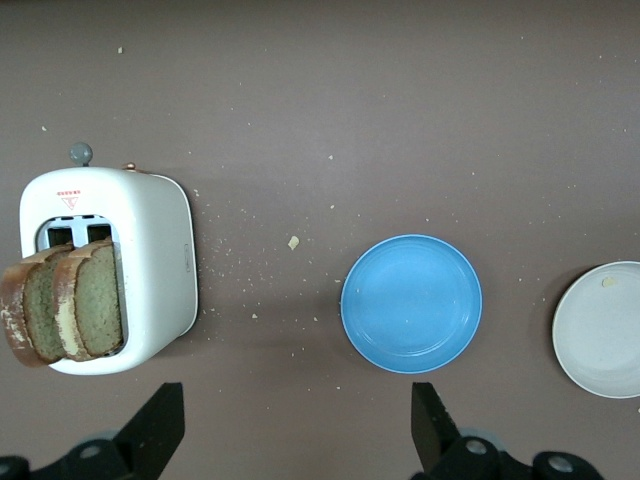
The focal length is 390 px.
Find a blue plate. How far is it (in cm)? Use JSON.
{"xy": [412, 294], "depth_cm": 55.8}
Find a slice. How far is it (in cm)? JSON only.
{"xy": [25, 289], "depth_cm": 33.4}
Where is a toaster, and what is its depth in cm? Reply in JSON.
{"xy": [85, 204], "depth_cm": 39.3}
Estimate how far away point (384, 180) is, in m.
0.551
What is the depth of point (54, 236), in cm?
40.7
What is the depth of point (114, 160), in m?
0.548
